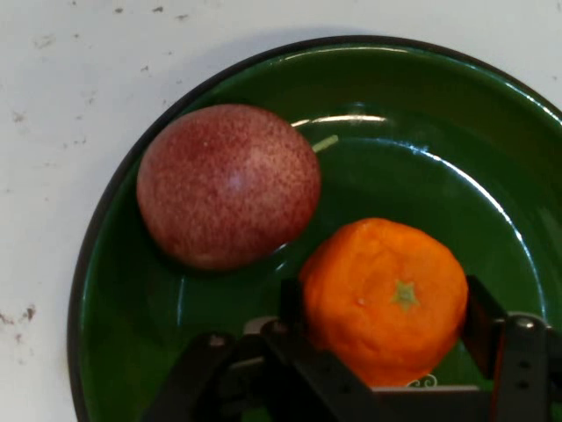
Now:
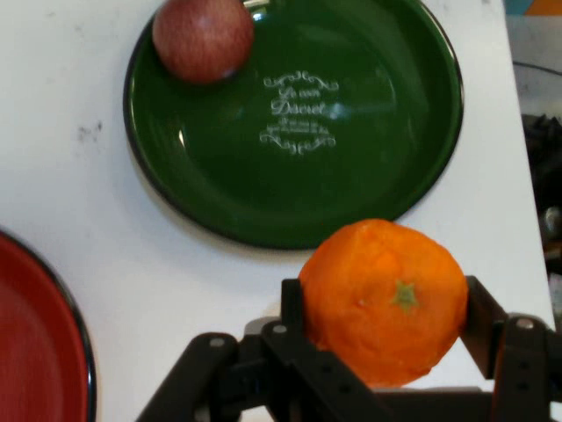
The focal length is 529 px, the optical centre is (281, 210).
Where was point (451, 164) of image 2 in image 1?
out of view
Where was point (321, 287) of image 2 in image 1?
moved
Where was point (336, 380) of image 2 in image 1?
on the gripper
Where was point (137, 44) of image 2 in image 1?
[112, 186]
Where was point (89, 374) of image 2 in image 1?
out of view
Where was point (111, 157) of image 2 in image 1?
[43, 375]
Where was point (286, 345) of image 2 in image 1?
on the gripper
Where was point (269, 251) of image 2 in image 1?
out of view
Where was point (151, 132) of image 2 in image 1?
[116, 356]
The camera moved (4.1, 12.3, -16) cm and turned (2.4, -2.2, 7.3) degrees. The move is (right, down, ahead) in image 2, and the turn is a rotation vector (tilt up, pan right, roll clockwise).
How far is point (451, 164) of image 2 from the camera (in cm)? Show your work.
In image 1: out of view, so can't triangulate
Depth by eye ≈ 37.4 cm
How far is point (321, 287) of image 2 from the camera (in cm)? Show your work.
In image 1: it moved, so can't triangulate
Depth by eye ≈ 16.5 cm
